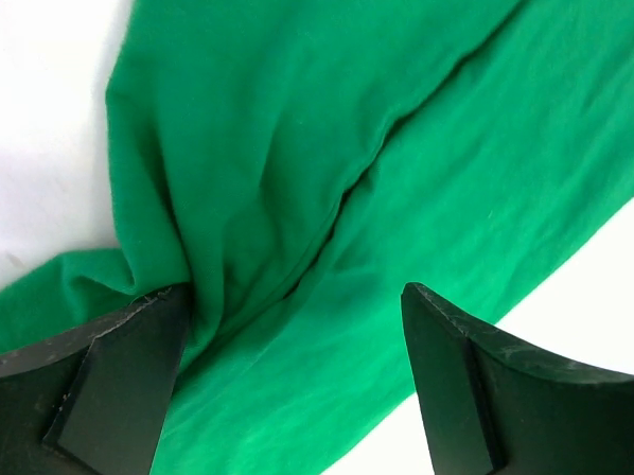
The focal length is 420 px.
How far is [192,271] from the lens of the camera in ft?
0.46

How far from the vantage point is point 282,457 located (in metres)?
0.20

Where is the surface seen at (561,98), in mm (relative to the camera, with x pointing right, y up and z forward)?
(96, 55, 165)

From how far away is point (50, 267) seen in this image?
0.13 metres

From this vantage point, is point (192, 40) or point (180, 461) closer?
point (192, 40)

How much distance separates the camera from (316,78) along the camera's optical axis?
0.404ft

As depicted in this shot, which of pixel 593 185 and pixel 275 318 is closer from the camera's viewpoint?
pixel 275 318

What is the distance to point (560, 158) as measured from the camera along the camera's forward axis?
0.583ft

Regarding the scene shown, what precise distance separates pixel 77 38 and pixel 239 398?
0.452 feet

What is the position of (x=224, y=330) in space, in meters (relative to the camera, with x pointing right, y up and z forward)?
(-0.035, -0.035, 0.155)

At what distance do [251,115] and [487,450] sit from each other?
100 millimetres

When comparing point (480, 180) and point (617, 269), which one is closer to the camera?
point (480, 180)

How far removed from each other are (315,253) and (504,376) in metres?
0.09

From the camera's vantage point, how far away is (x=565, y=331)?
0.819ft

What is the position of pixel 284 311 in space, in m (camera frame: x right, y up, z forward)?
(-0.012, -0.028, 0.159)

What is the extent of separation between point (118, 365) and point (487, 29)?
0.15m

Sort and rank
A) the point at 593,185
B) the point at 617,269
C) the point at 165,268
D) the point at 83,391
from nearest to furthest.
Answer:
the point at 83,391 → the point at 165,268 → the point at 593,185 → the point at 617,269

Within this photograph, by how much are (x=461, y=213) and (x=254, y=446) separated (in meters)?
0.14

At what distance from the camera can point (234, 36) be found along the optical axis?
108 mm

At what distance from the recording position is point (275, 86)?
0.12m

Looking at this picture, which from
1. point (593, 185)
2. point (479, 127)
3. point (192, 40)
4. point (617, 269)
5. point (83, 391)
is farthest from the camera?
point (617, 269)

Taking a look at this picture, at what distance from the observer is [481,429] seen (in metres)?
0.08

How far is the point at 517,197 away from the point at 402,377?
3.92 inches
